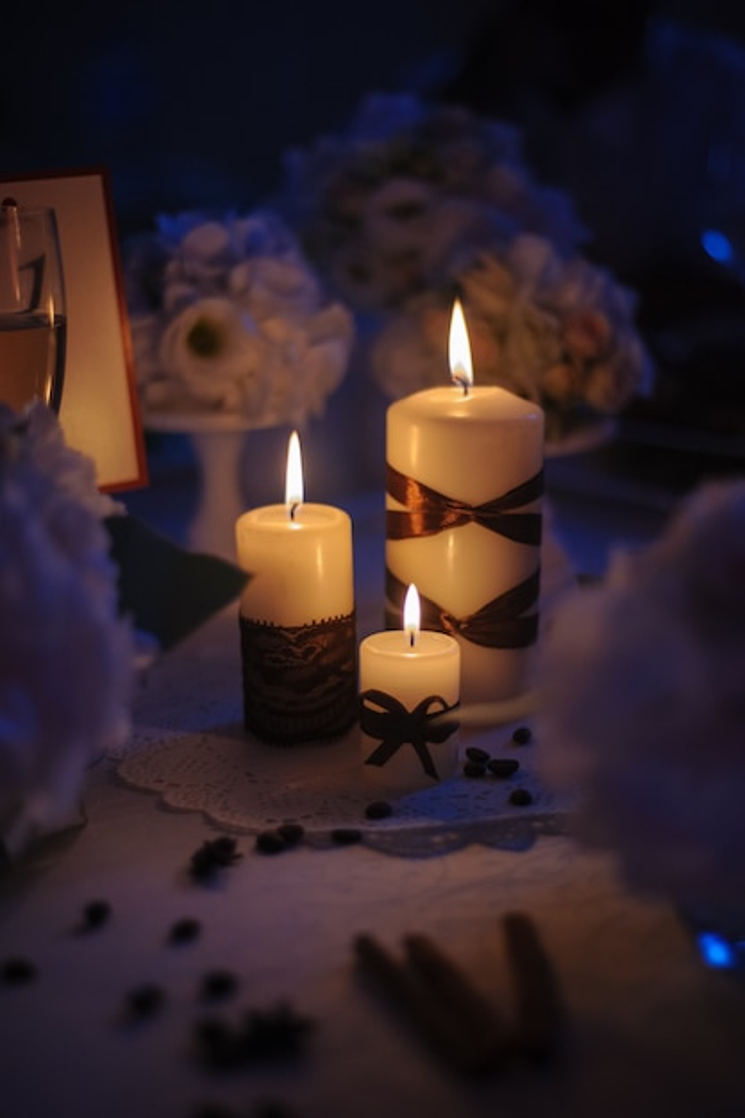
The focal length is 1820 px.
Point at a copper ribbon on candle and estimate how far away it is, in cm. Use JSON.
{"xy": [460, 513], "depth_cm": 85.6}
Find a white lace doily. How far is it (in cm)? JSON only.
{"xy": [306, 775], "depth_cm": 80.8}
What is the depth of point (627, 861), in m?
0.63
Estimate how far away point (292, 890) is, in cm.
72.3
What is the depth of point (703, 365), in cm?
119.2
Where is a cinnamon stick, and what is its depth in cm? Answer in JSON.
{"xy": [417, 1004], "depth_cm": 64.7}
